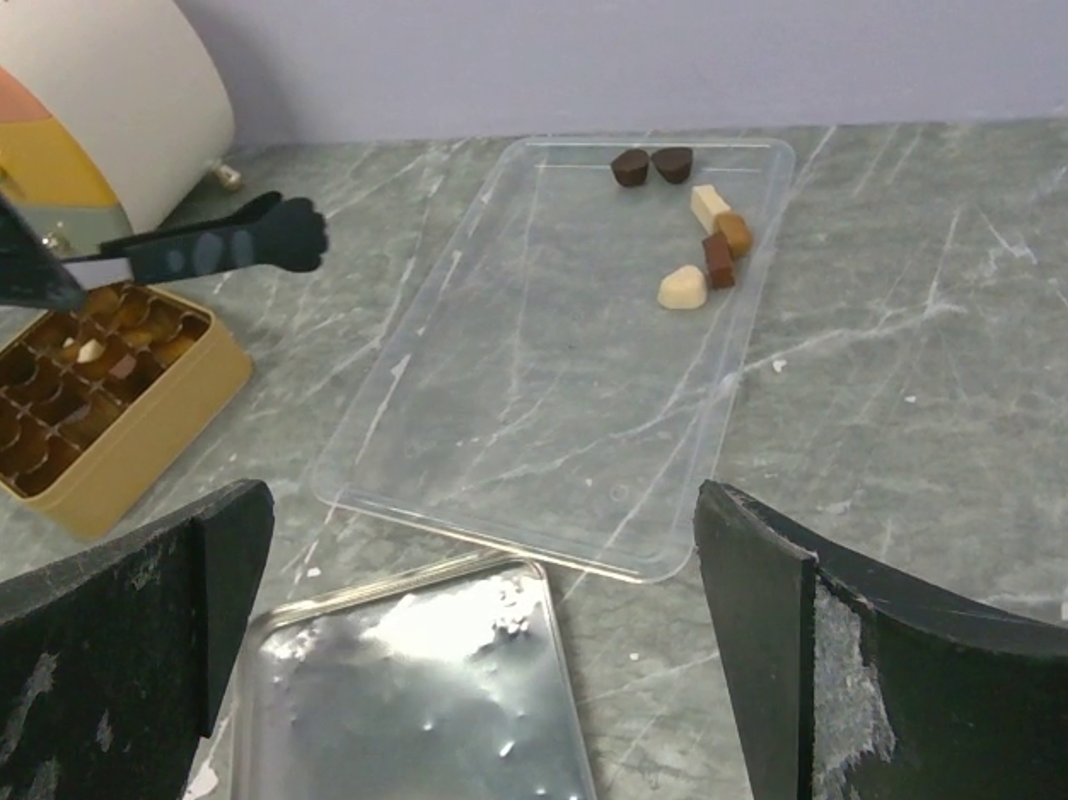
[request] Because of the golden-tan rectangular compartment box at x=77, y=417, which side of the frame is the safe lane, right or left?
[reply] right
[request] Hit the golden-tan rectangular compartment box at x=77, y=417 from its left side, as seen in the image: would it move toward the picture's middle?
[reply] yes
